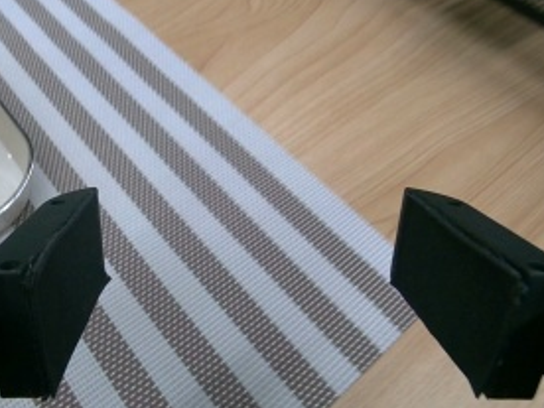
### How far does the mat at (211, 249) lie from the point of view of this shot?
Approx. 16.8 cm.

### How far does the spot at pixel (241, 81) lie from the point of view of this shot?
Approx. 22.5 cm.

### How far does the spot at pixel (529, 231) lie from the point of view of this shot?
Approx. 19.6 cm.

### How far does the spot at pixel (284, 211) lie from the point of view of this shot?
Approx. 18.3 cm.

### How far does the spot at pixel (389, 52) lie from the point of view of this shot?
Approx. 25.4 cm.

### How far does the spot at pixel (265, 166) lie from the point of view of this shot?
Approx. 19.5 cm.

